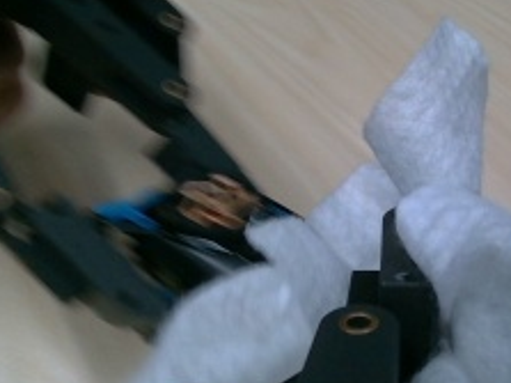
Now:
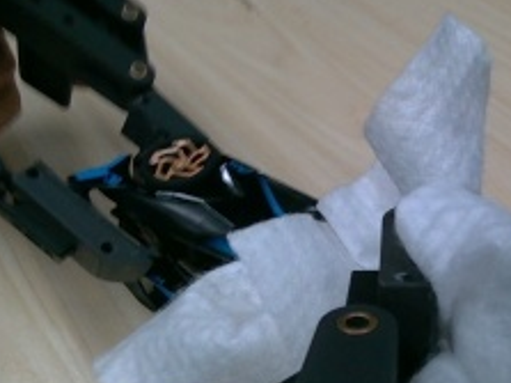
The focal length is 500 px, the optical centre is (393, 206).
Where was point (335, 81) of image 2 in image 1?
[373, 77]
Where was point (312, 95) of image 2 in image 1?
[349, 91]
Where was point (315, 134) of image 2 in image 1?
[351, 134]
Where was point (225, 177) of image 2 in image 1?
moved
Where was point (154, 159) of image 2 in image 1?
moved
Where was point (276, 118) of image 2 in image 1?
[310, 113]
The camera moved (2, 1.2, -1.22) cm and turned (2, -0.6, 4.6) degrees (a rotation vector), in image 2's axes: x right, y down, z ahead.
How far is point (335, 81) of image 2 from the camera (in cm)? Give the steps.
Match in image 1: (373, 77)
Lens distortion: small
With the camera's turn undone = (373, 77) rotated by (-2, 0.6, -4.6) degrees = (369, 97)
Disparity in x = 369 - 335 = 34 px
Pixels from centre = 369 - 393 = -24 px
Depth = (focal length · move right - pixels from centre · move ahead) / disparity = (500 · 2 - (-24) · (-1.22)) / 34 = (1000 - 29.28) / 34 = 970.72 / 34 = 28.6 cm
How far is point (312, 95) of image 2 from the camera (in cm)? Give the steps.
Match in image 1: (349, 91)
Lens distortion: small
With the camera's turn undone = (349, 91) rotated by (-2, 0.6, -4.6) degrees = (346, 113)
Disparity in x = 346 - 312 = 34 px
Pixels from centre = 346 - 393 = -47 px
Depth = (focal length · move right - pixels from centre · move ahead) / disparity = (500 · 2 - (-47) · (-1.22)) / 34 = (1000 - 57.34) / 34 = 942.66 / 34 = 27.7 cm
